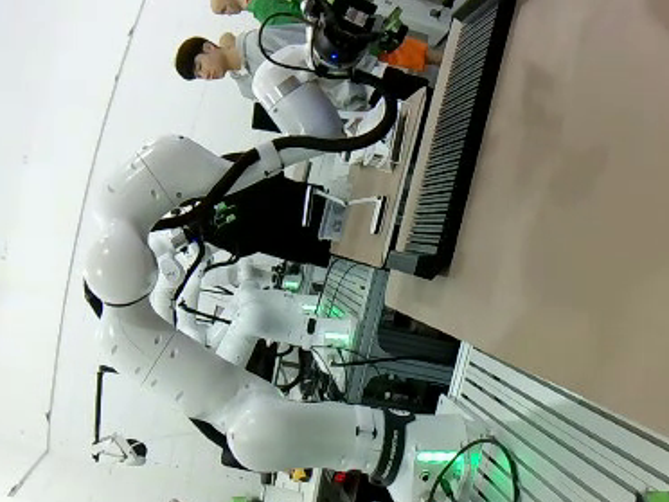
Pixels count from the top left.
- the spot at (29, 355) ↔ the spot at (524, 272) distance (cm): 534.2
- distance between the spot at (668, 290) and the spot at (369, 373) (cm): 174.7
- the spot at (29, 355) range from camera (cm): 512.0
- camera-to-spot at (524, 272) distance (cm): 66.9
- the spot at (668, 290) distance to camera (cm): 42.2
